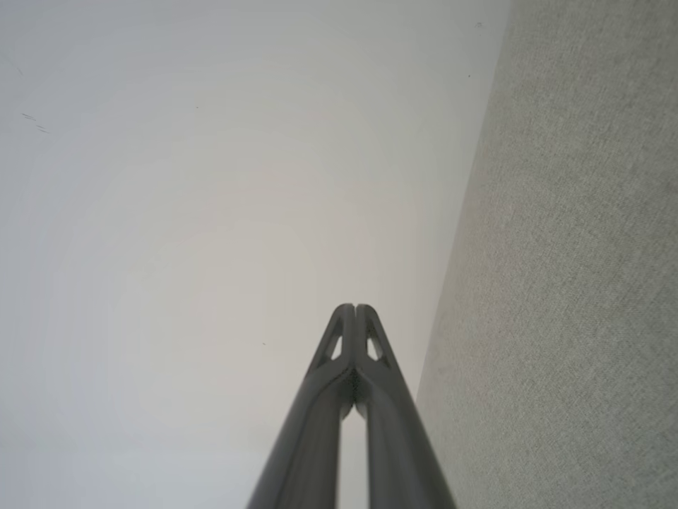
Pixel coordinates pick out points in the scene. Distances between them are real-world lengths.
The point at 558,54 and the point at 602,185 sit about 9cm from each other.
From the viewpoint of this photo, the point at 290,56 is 50cm away.
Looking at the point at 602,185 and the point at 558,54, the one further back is the point at 558,54.
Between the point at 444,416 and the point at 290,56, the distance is 52cm.
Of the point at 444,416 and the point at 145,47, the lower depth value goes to the point at 444,416.
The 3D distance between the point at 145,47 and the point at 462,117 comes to 48cm.
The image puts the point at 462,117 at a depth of 55cm.
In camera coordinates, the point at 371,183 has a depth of 61cm.
